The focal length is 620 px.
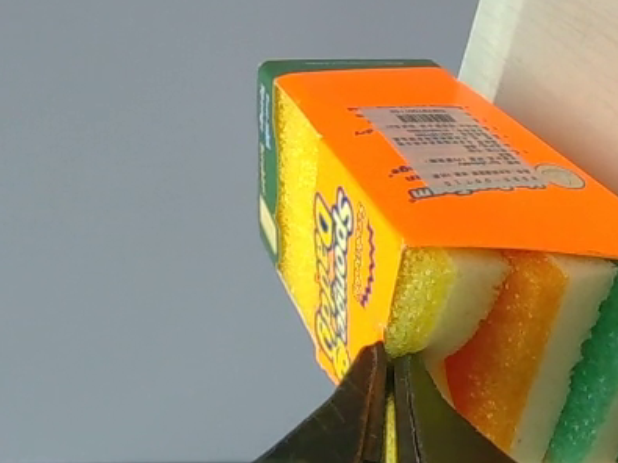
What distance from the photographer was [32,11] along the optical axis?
35.4 centimetres

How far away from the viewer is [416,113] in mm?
183

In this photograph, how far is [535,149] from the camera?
0.169 metres

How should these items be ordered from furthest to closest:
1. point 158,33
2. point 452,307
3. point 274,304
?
point 274,304 > point 158,33 > point 452,307

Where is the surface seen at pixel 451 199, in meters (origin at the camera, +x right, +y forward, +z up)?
(0.033, 0.140, 0.007)

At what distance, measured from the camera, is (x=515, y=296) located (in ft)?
0.415

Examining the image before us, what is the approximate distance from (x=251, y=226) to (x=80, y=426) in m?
0.249

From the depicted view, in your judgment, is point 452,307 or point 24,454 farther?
point 24,454

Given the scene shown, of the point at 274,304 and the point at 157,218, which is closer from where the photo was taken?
the point at 157,218

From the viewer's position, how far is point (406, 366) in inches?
5.04

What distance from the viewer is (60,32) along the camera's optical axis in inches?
14.22

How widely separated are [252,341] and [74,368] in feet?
0.452

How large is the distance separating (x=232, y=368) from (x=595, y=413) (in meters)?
0.417

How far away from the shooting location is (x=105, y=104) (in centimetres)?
38.5

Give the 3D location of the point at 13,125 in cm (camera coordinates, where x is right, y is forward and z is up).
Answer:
(-16.7, 38.5, 5.9)

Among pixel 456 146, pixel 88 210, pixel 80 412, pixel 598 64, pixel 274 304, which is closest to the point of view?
pixel 456 146

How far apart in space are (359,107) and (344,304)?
0.061 metres

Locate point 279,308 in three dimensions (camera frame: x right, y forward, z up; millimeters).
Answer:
(-23, 495, -62)

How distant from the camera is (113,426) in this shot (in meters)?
0.548

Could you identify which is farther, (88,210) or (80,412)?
(80,412)

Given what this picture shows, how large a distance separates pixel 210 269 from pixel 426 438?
0.386 m

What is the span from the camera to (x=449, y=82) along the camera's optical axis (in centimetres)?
21.0

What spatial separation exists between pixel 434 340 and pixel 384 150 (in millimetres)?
52
